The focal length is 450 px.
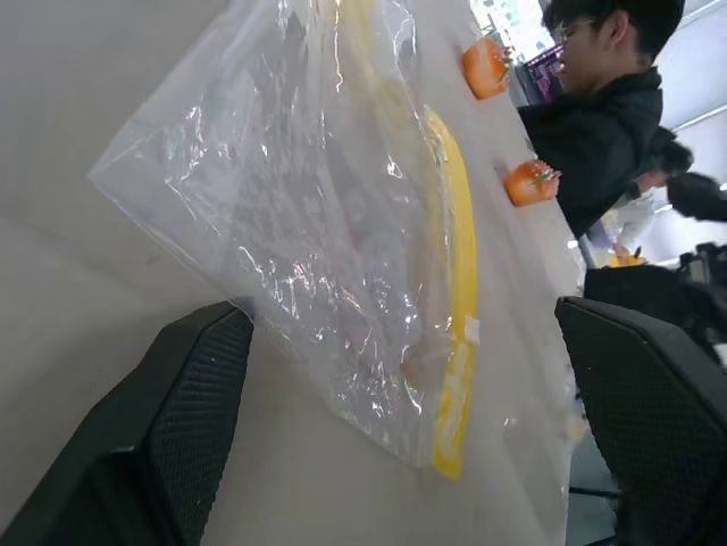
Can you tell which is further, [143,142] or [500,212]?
[500,212]

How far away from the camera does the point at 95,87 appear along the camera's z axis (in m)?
0.089

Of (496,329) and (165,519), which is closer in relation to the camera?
(165,519)

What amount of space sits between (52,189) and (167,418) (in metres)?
0.050

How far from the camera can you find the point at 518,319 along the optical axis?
10.46 inches

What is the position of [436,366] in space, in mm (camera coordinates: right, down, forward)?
(24, 31, 151)

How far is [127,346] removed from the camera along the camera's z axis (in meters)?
0.081

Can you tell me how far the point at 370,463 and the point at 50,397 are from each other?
73 mm

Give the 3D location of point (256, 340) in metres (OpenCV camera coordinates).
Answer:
(-0.024, 0.014, 0.097)

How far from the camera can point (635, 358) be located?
7.2 cm

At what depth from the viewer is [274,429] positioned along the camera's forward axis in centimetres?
9.5

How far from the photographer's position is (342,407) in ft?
0.364

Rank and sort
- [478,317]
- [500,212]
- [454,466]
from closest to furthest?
[454,466] → [478,317] → [500,212]

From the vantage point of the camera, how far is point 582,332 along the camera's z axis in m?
0.091

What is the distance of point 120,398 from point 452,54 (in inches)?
18.44

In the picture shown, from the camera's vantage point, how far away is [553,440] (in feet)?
0.771

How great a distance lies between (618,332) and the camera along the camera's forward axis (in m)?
0.078

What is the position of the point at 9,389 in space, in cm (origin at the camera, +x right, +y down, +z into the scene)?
(-5.3, 1.7, 6.5)

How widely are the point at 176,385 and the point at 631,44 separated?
3.687 ft

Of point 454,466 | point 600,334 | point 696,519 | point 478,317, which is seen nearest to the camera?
point 696,519

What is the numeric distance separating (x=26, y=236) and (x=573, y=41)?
111.2cm

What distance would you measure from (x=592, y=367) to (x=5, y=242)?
10.6cm

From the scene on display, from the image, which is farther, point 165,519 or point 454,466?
point 454,466
